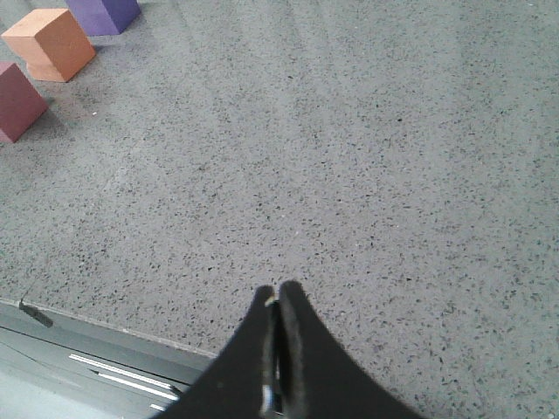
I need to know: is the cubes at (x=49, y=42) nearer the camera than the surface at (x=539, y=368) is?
No

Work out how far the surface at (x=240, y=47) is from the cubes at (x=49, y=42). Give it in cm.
Looks like 21.7 centimetres.

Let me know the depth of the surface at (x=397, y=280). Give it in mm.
261 millimetres, roughly.

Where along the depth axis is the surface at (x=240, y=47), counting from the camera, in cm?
It's roughly 48.2 centimetres from the lens.

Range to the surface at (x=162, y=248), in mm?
About 319 millimetres from the camera.

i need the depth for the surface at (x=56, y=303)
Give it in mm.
The surface at (x=56, y=303) sits about 309 millimetres away.

